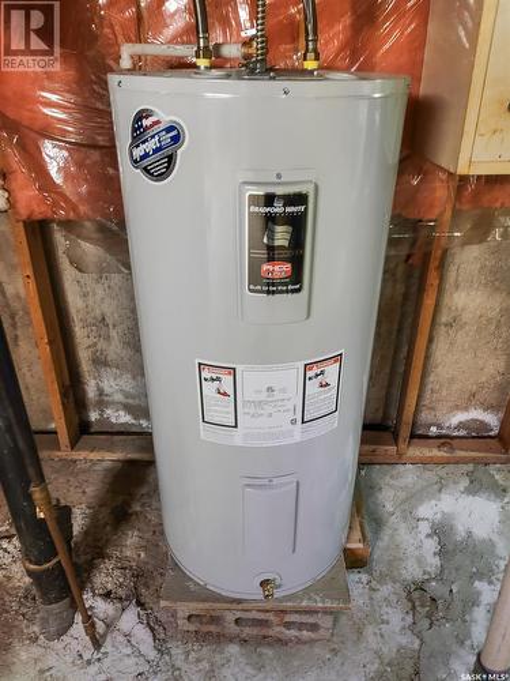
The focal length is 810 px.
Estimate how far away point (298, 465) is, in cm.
188.0
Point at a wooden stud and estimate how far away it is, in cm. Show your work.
Pixel: (423, 322)
Edge pixels: (399, 452), (453, 175)
Size in pixels = √((453 - 399)² + (452 - 175)²) = 282 px
True size ≈ 84.6 cm
Depth = focal length · true size / size in pixels = 810 · 84.6 / 282 = 243.0 cm
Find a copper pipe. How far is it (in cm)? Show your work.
Pixel: (64, 556)
Edge pixels: (38, 484), (97, 648)
Size in pixels = √((97 - 38)² + (648 - 484)²) = 174 px
True size ≈ 42.6 cm
Depth = focal length · true size / size in pixels = 810 · 42.6 / 174 = 198.3 cm
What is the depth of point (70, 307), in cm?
253.3
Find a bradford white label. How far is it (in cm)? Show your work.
Pixel: (276, 241)
Edge pixels: (274, 294), (279, 192)
Size in pixels = √((279 - 274)² + (294 - 192)²) = 102 px
True size ≈ 19.8 cm
Depth = focal length · true size / size in pixels = 810 · 19.8 / 102 = 157.2 cm
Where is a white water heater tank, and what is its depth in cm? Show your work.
Pixel: (256, 303)
Edge pixels: (256, 78), (256, 597)
Size in pixels = 597 - 78 = 519 px
True size ≈ 107.2 cm
Depth = focal length · true size / size in pixels = 810 · 107.2 / 519 = 167.3 cm
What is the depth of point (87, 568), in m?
2.36
